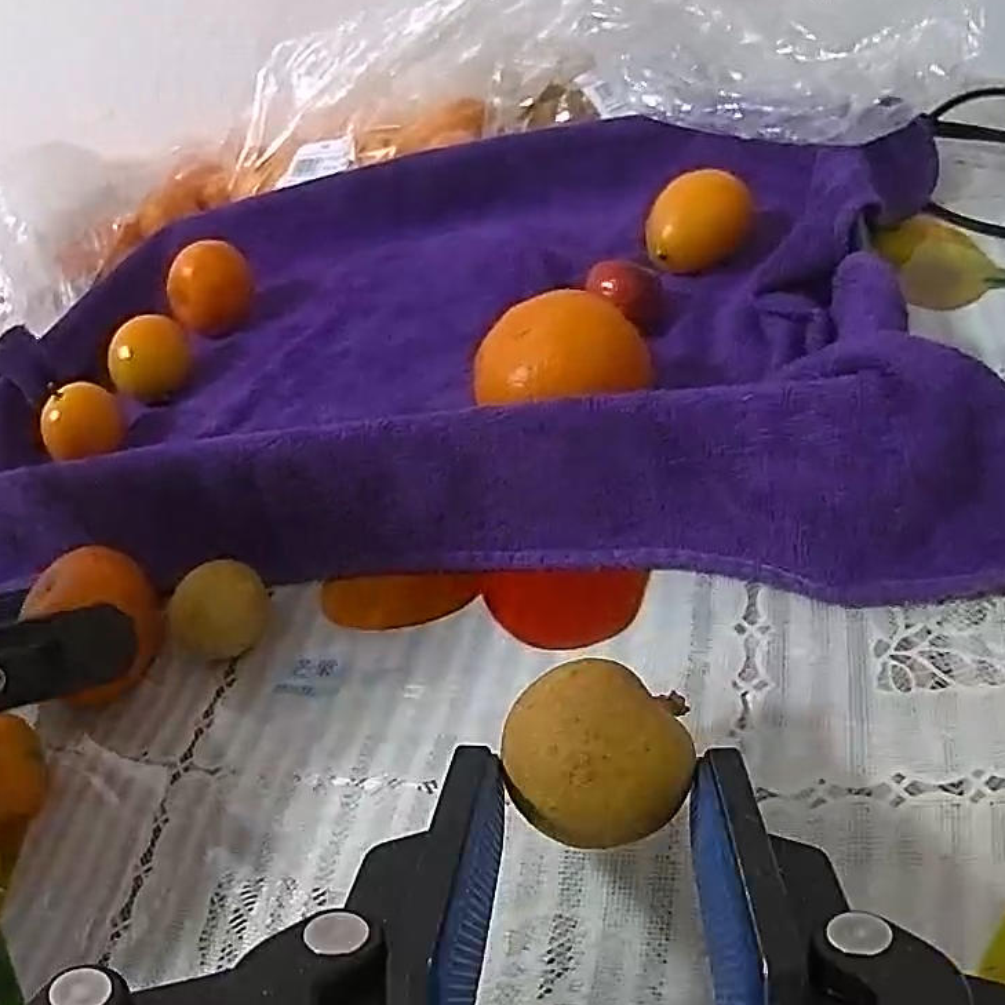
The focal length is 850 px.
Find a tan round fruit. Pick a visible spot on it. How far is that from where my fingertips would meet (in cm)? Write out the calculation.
Where the fingertips would meet: pixel (604, 789), depth ≈ 12.9 cm
Tan round fruit: pixel (599, 750), depth ≈ 11.0 cm
Forward = object depth − fingertip depth = 11.0 − 12.9 = -1.9 cm
Right of the fingertips ≈ -0.1 cm
Down from the fingertips ≈ -1.1 cm
Distance = √(forward² + right² + down²) = √((-1.9)² + (-0.1)² + (-1.1)²) = 2.2 cm
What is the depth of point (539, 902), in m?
0.14
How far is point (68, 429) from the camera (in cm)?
25.3
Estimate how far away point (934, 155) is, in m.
0.27
